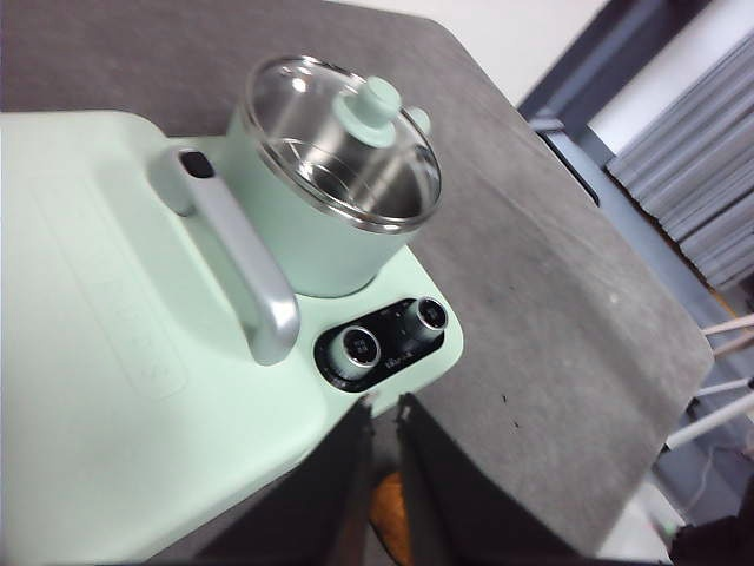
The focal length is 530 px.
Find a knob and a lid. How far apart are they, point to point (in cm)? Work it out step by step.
Knob: at (355, 348), depth ≈ 36.2 cm
Lid: at (333, 130), depth ≈ 38.5 cm
Difference in the image plane ≈ 15.5 cm
Depth difference = 38.5 - 36.2 = 2.3 cm
Distance = √(difference in the image plane² + depth difference²) = √(15.5² + 2.3²) = 15.7 cm
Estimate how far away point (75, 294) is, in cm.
26.9
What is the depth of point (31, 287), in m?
0.260
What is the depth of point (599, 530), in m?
0.495
